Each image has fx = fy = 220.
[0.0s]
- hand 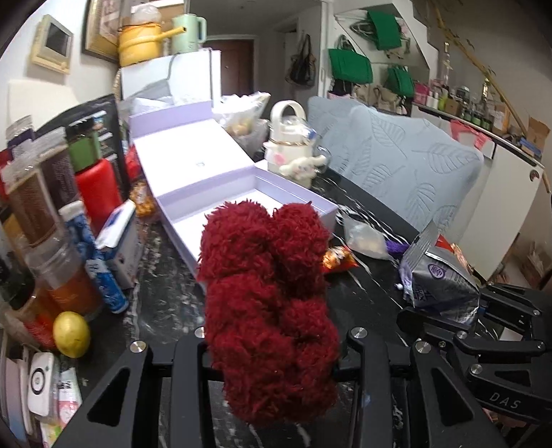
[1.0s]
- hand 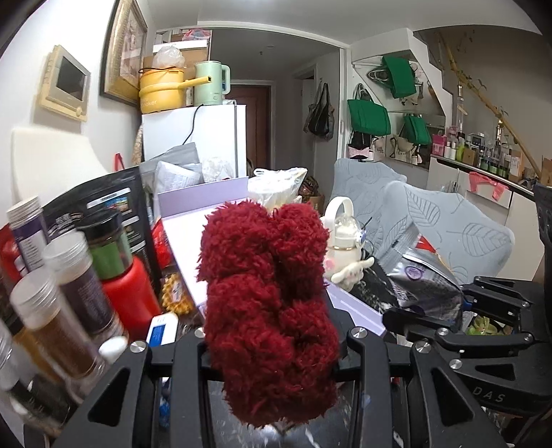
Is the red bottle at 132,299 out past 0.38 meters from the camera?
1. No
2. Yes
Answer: 1.
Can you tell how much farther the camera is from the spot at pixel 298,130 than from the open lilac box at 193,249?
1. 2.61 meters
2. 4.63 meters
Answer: 1.
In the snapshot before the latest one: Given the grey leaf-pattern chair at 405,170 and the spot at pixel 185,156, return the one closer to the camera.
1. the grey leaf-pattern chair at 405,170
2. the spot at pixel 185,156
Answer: 2.
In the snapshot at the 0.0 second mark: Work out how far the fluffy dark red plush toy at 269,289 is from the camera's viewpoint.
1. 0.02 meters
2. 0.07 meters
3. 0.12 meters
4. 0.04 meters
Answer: 2.
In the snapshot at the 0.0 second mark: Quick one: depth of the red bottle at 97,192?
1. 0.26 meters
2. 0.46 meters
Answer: 1.
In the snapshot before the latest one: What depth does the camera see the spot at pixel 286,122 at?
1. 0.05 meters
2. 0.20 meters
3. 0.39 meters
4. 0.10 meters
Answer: 3.
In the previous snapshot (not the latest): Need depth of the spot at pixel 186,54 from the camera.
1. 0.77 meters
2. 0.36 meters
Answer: 1.
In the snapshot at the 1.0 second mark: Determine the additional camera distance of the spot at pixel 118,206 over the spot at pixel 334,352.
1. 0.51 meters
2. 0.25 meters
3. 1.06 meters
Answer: 2.
